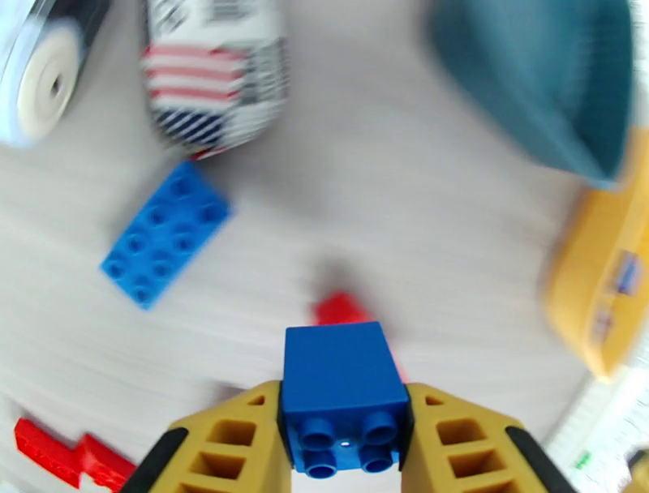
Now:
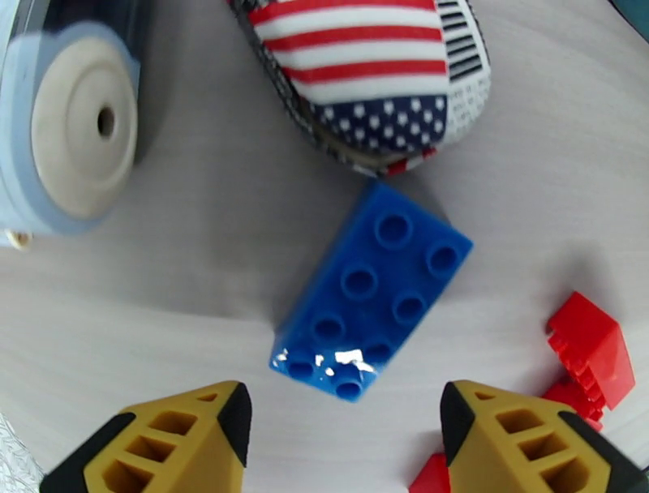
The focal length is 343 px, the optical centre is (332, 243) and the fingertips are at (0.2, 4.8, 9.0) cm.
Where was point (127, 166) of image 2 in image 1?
[59, 116]
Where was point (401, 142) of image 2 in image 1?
[189, 139]
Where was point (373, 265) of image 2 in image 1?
[165, 210]
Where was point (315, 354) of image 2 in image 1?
[125, 264]
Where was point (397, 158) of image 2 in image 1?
[199, 150]
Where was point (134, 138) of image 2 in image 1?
[67, 99]
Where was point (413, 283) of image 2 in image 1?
[188, 228]
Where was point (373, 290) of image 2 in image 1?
[161, 226]
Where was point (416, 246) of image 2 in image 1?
[194, 204]
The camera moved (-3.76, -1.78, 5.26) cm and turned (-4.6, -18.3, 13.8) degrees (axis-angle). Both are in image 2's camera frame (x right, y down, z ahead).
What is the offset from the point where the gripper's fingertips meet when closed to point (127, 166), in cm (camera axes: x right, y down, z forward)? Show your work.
Same point in image 1: (59, 116)
Lens distortion: too large to triangulate
Estimated depth ≈ 7.9 cm
Right of the camera ≈ -5.6 cm
Down from the camera ≈ -2.1 cm
Offset = (right, down, depth) - fingertips = (-5.6, -2.1, 7.9) - (0.2, 4.8, 9.0) = (-5.8, -6.9, -1.1) cm
Between the fingers? no
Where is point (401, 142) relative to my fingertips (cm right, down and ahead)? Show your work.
Same point in image 1: (189, 139)
Lens distortion: too large to triangulate
Estimated depth ≈ 7.1 cm
Right of the camera = (x - centre x) * depth / focal length = (401 - 332) * 7.1 / 343 = 1.4 cm
Down from the camera = (y - centre y) * depth / focal length = (142 - 243) * 7.1 / 343 = -2.1 cm
Offset = (right, down, depth) - fingertips = (1.4, -2.1, 7.1) - (0.2, 4.8, 9.0) = (1.2, -6.9, -1.9) cm
Between the fingers? no
